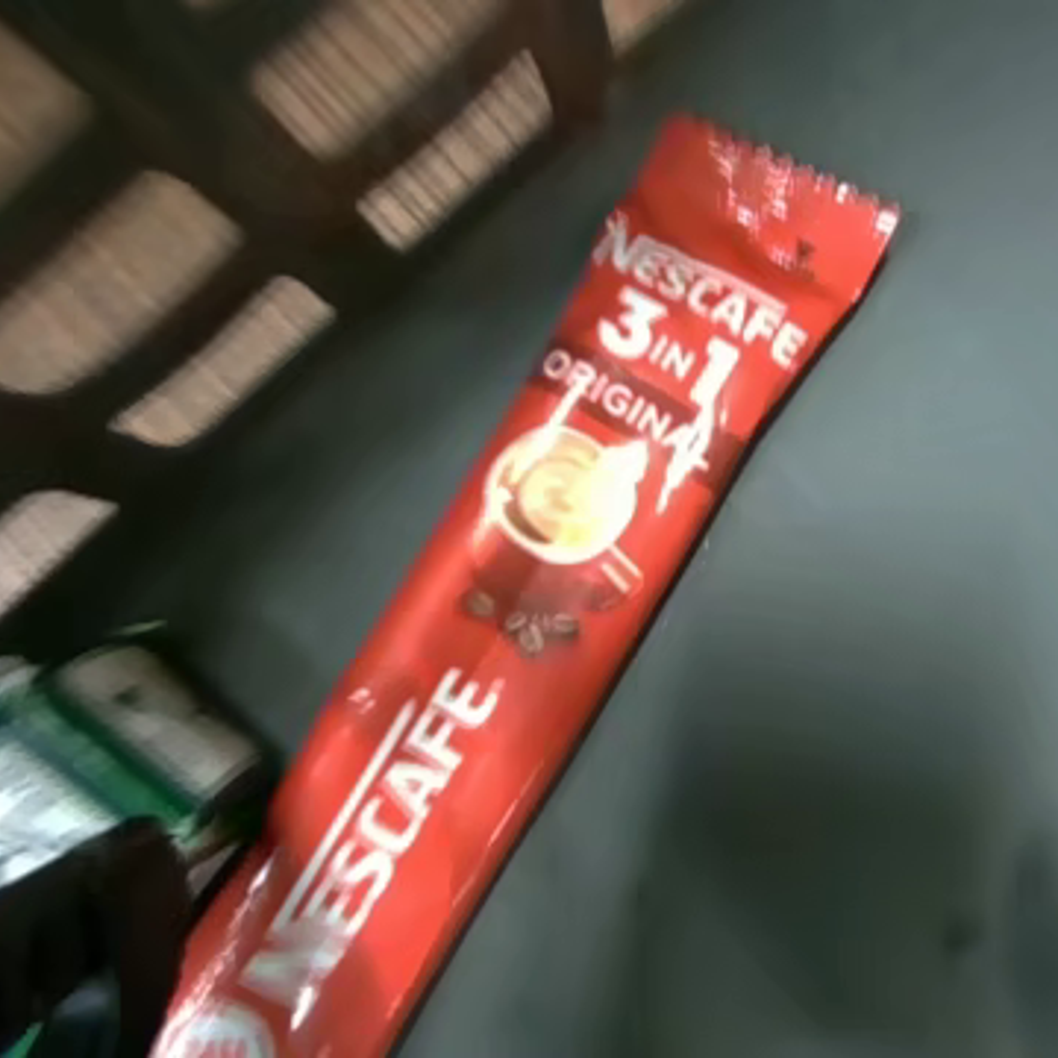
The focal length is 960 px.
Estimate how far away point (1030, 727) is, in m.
0.131
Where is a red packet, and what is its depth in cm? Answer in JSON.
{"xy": [739, 251], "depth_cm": 13.1}
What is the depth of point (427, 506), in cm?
13.6
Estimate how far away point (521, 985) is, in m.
0.134
